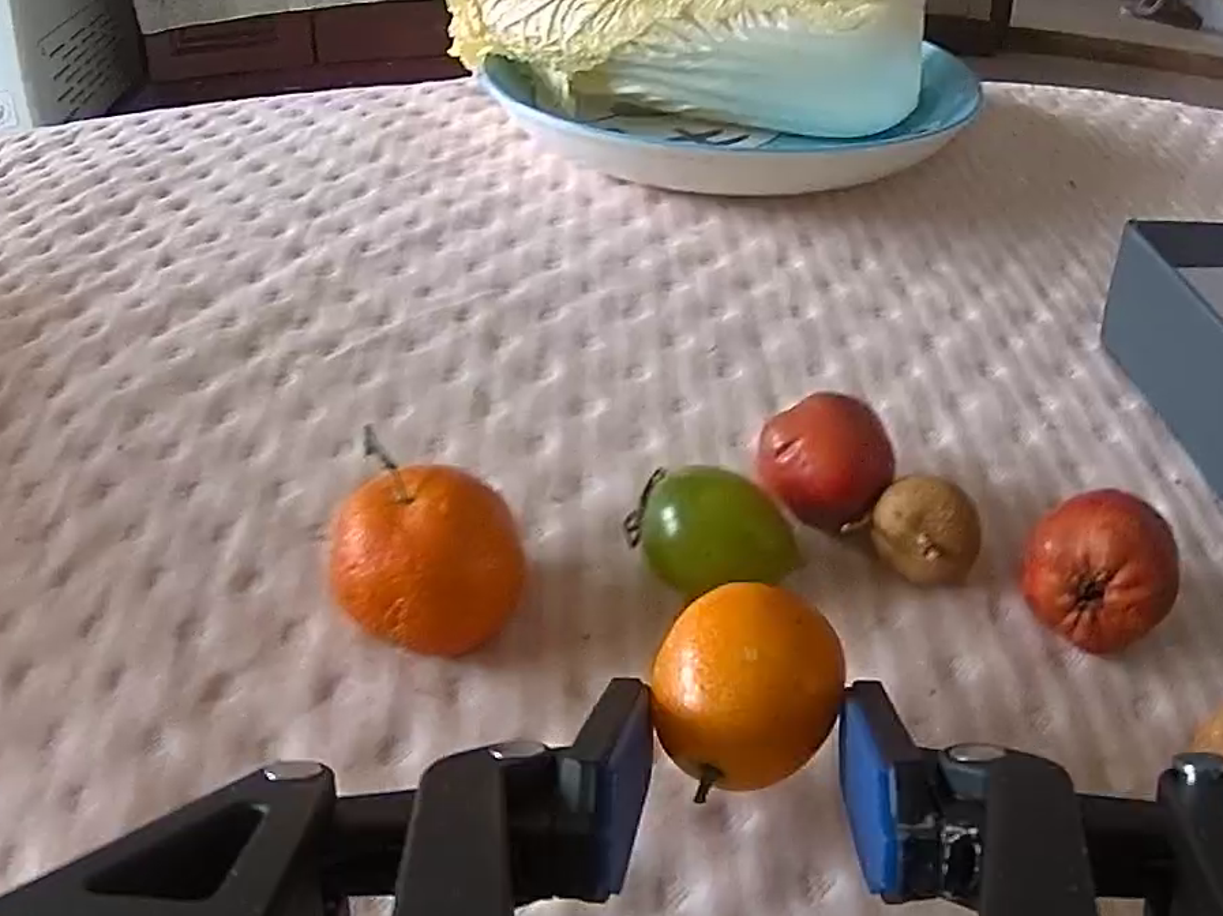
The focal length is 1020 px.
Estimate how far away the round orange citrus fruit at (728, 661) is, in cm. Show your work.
Physical size ≈ 2.9 cm
Edges: (687, 606), (805, 765)
Size in the image = √((805 − 687)² + (765 − 606)²) = 198 px
Distance from the camera = focal length × physical size / size in the image = 1020 × 2.9 / 198 = 14.9 cm
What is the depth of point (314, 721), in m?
0.18
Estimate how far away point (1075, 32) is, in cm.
236.6
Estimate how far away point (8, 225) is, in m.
0.33
